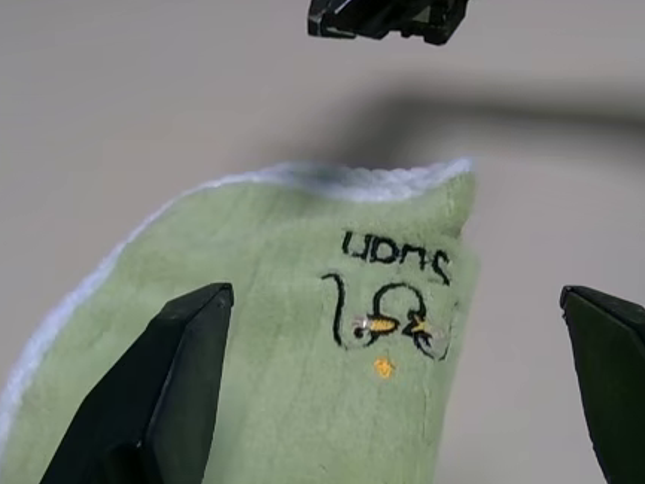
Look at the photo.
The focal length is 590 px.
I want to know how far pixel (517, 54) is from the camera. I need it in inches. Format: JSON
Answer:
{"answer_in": 17.6}
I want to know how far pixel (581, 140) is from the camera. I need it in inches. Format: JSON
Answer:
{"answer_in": 13.7}
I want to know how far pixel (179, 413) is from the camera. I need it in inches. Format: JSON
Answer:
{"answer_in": 3.4}
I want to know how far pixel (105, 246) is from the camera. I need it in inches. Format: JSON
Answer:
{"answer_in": 11.5}
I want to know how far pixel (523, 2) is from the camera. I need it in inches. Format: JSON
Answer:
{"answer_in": 20.8}
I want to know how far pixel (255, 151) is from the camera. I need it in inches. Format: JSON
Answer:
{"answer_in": 14.0}
